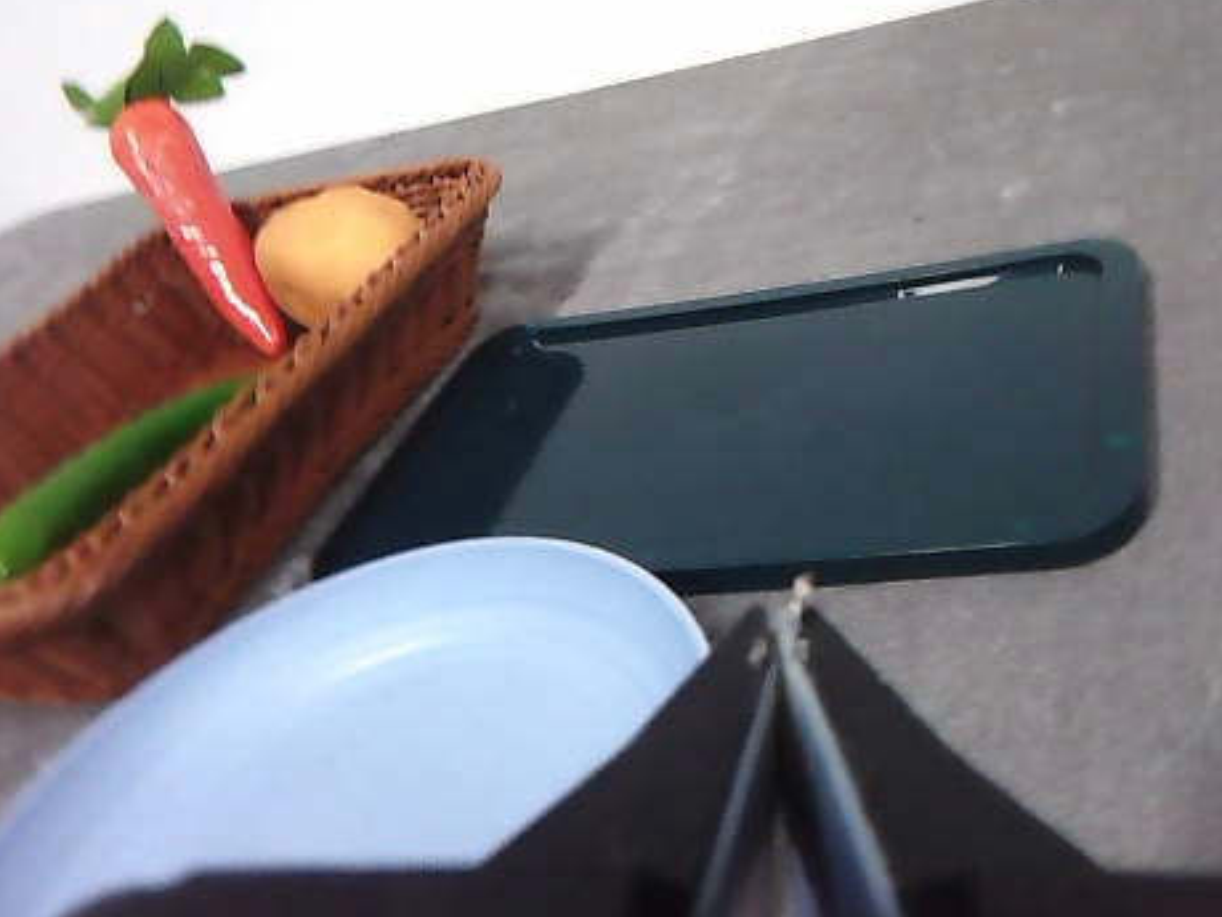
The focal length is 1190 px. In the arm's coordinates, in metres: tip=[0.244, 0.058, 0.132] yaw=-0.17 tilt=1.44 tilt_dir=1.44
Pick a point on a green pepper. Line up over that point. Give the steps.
Green pepper: at (83, 485)
Going straight down, the gripper lands: below the picture
Gap right in the picture ≈ -0.271 m
Gap up in the picture ≈ 0.249 m
Picture right, in the arm's axes = (cos(yaw), sin(yaw)) = (cos(-0.17), sin(-0.17)) = (0.986, -0.169)
Picture up, in the arm's axes = (-sin(yaw), cos(yaw)) = (0.169, 0.986)
Move = gap right * picture right + gap up * picture up = -0.271 * (0.986, -0.169) + 0.249 * (0.169, 0.986) = (-0.225, 0.291) m
New position = tip + move = (0.244, 0.058) + (-0.225, 0.291) = (0.019, 0.349) m
Distance to move = sqrt((-0.225)^2 + 0.291^2) = 0.368 m
Already lined up (within 0.02 m)? 0.368 >= 0.02, so no
